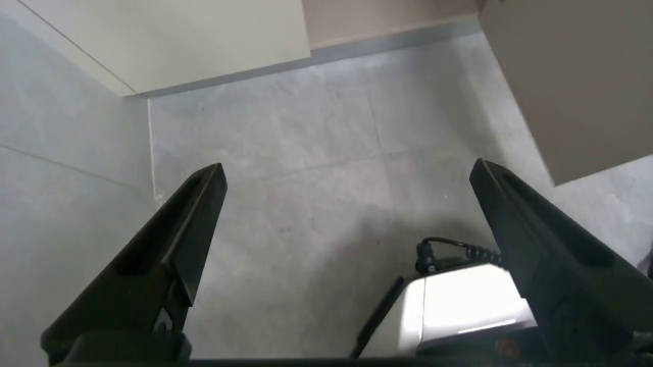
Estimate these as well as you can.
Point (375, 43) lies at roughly 28.8 inches from the camera.
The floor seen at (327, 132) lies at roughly 32.3 inches from the camera.
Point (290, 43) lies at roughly 26.1 inches from the camera.
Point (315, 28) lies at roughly 25.1 inches from the camera.
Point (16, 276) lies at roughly 17.0 inches from the camera.
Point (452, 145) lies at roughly 32.0 inches from the camera.
